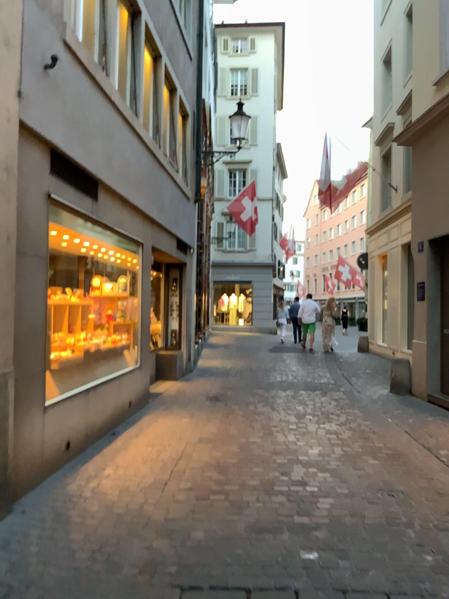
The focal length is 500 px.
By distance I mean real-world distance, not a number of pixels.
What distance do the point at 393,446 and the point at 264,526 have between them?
220 centimetres

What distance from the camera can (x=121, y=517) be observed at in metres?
3.20

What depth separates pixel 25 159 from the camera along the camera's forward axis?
3311 millimetres

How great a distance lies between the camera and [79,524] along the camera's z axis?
10.0ft

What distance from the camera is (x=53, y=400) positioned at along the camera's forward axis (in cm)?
395

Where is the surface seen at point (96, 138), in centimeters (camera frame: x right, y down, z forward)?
(-120, -145, 470)

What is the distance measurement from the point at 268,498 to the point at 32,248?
2.38m

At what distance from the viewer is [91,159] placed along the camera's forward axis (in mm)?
4594

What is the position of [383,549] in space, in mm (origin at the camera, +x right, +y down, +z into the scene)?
(894, 1436, 2799)

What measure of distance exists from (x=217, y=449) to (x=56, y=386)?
5.26 ft

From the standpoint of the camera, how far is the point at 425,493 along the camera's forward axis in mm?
3688

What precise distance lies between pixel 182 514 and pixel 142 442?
5.35 feet

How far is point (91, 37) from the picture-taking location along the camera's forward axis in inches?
178

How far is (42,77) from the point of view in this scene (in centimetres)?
359

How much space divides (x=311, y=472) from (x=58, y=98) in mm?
3586

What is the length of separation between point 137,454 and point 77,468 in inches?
24.4

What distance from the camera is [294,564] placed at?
2648mm

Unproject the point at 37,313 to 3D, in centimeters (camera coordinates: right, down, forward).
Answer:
(-125, 14, 336)
